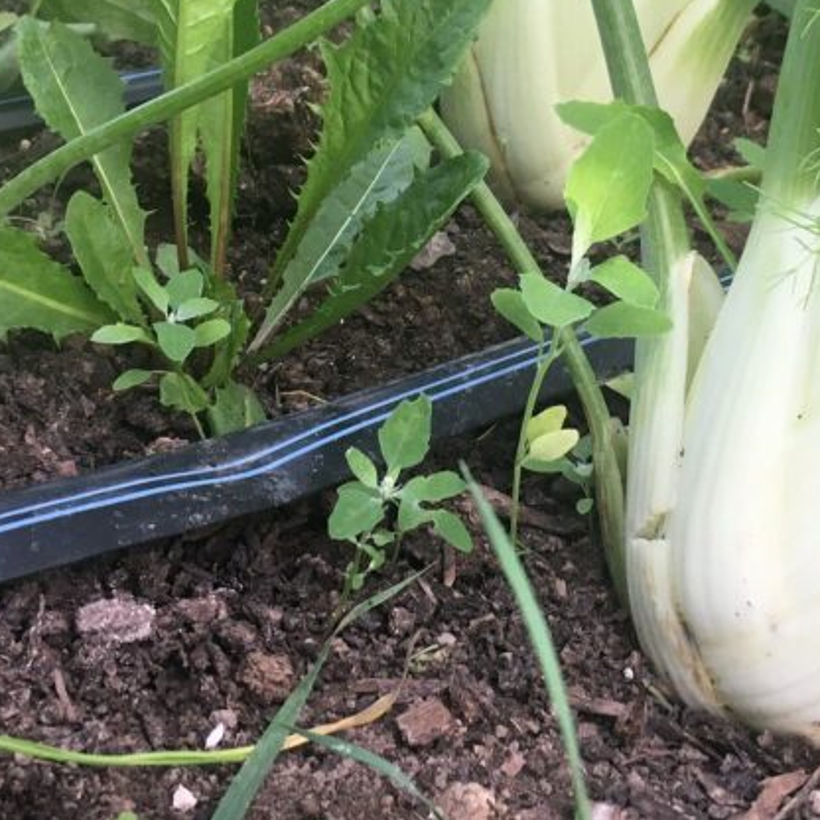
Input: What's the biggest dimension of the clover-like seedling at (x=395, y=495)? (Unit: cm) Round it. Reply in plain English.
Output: I make the clover-like seedling at (x=395, y=495) about 5 cm.
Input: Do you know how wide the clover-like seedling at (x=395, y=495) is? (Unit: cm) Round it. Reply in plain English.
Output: I'd say 3 cm.
